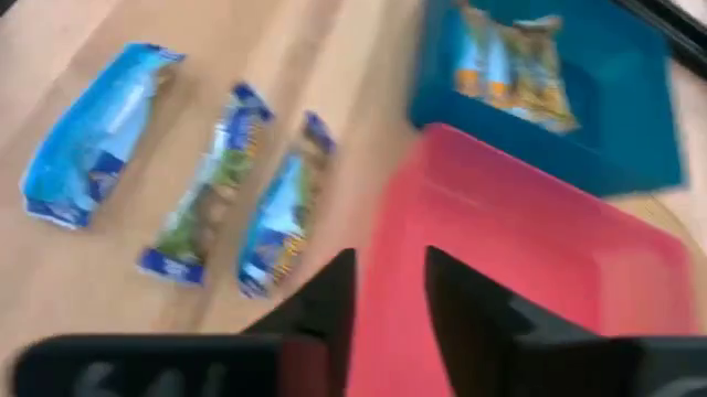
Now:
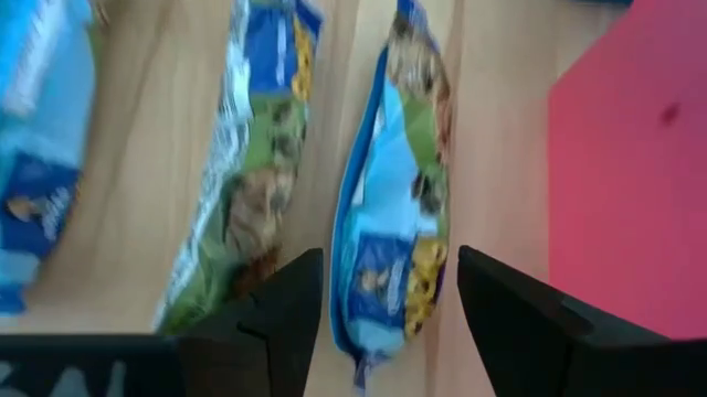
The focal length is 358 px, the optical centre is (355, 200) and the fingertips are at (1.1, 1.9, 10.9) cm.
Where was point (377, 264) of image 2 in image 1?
[265, 242]
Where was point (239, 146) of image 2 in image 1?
[211, 171]
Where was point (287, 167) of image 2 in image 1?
[233, 186]
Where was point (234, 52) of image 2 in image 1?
[220, 127]
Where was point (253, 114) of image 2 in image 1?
[222, 158]
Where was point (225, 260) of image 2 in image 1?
[193, 221]
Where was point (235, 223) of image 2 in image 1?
[202, 205]
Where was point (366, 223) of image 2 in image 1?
[264, 222]
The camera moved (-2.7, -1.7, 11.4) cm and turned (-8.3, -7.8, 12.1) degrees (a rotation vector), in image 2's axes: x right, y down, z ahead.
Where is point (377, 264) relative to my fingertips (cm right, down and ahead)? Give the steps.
Match in image 1: (265, 242)
Lens distortion: small
With the camera's turn undone = (265, 242) rotated by (8.3, 7.8, -12.1) degrees = (321, 202)
Parallax in y = 202 − 264 = -62 px
Pixels from centre = 202 − 200 = 2 px
Depth = (focal length × move down − pixels from centre × move ahead) / parallax = (358 × (-1.7) − 2 × 11.4) / (-62) = (-608.6 − 22.8) / (-62) = -631.4 / (-62) = 10.2 cm
Right of the camera = (x − centre x) × depth / focal length = (377 − 355) × 10.2 / 358 = 0.6 cm
Down from the camera = (y − centre y) × depth / focal length = (264 − 200) × 10.2 / 358 = 1.8 cm
Offset = (right, down, depth) − fingertips = (0.6, 1.8, 10.2) − (1.1, 1.9, 10.9) = (-0.5, -0.1, -0.7) cm
Would closing now pinch that exact spot? yes
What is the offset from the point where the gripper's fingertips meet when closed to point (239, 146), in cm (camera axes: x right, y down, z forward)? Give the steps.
Match in image 1: (211, 171)
Lens distortion: small
With the camera's turn undone = (211, 171) rotated by (8.3, 7.8, -12.1) degrees = (255, 146)
Parallax in x = 255 − 239 = 16 px
Pixels from centre = 255 − 355 = -100 px
Depth = (focal length × move right − pixels from centre × move ahead) / parallax = (358 × (-2.7) − (-100) × 11.4) / 16 = (-966.6 − (-1140)) / 16 = 173.4 / 16 = 10.8 cm
Right of the camera = (x − centre x) × depth / focal length = (239 − 355) × 10.8 / 358 = -3.5 cm
Down from the camera = (y − centre y) × depth / focal length = (146 − 200) × 10.8 / 358 = -1.6 cm
Offset = (right, down, depth) − fingertips = (-3.5, -1.6, 10.8) − (1.1, 1.9, 10.9) = (-4.6, -3.5, -0.1) cm
Would closing now pinch that exact spot? no
